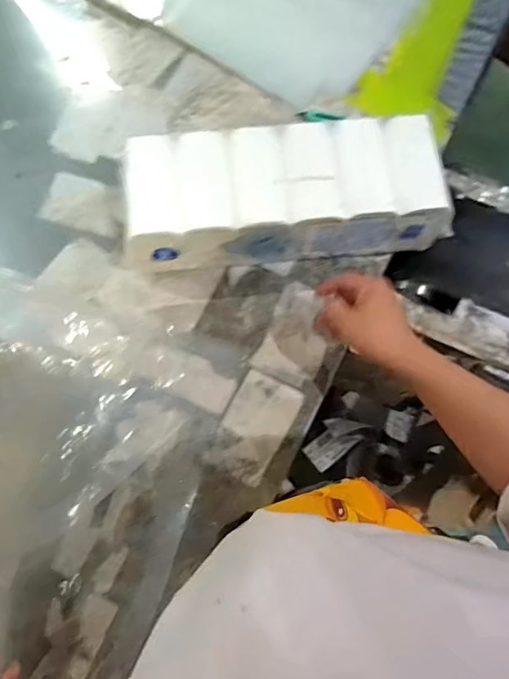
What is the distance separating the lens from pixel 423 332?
1.982ft

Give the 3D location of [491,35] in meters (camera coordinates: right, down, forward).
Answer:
(0.352, -0.451, 0.791)

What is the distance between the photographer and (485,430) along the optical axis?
39.5cm

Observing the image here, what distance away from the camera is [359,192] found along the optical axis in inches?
22.44

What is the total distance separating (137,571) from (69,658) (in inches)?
4.56

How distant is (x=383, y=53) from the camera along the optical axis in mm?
754

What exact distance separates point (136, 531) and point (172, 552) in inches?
1.93

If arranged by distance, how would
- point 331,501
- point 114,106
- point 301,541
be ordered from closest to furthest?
point 301,541
point 331,501
point 114,106

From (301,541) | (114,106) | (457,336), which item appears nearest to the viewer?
(301,541)

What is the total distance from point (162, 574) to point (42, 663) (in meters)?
0.16

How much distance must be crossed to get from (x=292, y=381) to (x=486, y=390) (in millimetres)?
227

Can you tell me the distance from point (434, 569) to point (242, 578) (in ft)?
0.33

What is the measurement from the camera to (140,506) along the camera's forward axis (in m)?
0.51

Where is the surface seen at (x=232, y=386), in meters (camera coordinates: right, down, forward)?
(-0.028, 0.059, 0.566)

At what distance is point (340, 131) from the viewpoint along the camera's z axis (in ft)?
1.95

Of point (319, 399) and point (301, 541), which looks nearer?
point (301, 541)

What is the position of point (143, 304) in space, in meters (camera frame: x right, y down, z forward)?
(-0.148, -0.044, 0.606)

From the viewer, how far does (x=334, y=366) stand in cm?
58.6

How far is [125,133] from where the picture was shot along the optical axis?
2.228 ft

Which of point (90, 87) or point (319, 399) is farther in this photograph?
point (90, 87)

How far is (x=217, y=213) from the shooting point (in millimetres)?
556

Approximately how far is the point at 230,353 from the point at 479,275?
344 mm

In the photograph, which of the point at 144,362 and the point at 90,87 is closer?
the point at 144,362
